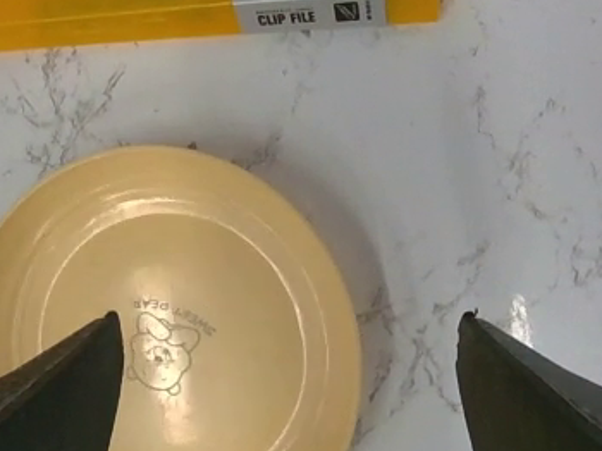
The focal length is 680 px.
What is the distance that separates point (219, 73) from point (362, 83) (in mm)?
72

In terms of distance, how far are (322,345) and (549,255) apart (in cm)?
11.0

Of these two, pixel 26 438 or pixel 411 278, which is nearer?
pixel 26 438

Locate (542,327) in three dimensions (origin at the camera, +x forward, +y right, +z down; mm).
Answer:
(300, 108, 46)

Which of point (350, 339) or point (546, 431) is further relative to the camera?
point (350, 339)

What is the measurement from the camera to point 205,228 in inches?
12.83

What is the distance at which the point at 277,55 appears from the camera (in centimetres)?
33.1

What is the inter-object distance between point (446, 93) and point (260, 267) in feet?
0.389

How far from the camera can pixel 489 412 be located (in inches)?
4.82

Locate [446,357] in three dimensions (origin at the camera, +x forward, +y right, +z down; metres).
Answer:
(0.309, 0.067, 0.061)

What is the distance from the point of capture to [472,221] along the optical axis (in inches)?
12.14

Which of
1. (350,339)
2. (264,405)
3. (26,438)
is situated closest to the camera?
(26,438)

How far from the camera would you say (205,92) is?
0.339m

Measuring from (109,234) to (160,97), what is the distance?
0.245 feet

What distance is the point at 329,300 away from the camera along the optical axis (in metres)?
0.303

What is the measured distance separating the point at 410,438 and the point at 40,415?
240 mm

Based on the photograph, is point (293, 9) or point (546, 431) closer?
point (546, 431)

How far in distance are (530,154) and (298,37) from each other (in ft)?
0.403

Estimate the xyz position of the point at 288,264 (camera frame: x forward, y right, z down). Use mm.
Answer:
(312, -6, 18)

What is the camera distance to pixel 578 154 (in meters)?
0.299

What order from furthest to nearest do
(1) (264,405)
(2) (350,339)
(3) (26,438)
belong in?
1. (1) (264,405)
2. (2) (350,339)
3. (3) (26,438)

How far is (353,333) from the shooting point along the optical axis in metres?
0.297

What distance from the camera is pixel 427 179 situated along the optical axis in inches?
12.34
